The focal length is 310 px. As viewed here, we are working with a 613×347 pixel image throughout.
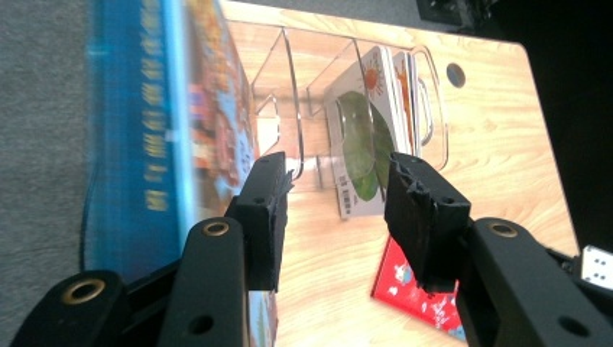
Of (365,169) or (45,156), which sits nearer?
(365,169)

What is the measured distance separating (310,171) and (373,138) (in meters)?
0.12

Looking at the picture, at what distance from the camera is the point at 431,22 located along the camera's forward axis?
1592 mm

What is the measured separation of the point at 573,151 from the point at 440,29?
0.84 metres

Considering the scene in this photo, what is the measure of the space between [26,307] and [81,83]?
1.988 ft

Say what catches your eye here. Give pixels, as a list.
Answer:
- blue book (174, 136)

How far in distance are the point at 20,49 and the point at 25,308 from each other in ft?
2.24

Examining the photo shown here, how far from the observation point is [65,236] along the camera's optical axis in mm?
818

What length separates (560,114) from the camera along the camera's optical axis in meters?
1.27

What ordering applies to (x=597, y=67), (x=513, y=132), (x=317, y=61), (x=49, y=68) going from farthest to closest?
1. (x=597, y=67)
2. (x=49, y=68)
3. (x=513, y=132)
4. (x=317, y=61)

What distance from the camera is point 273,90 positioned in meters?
0.42

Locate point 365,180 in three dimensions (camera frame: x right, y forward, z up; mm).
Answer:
(68, 365, -7)

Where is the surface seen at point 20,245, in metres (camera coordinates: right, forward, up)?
(-0.713, 0.778, -0.179)

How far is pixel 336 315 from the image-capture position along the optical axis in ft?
1.31

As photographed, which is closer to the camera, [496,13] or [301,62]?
[301,62]

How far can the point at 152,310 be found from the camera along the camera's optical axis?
62 mm

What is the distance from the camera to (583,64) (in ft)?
3.90

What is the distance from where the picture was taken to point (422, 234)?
8.1 centimetres
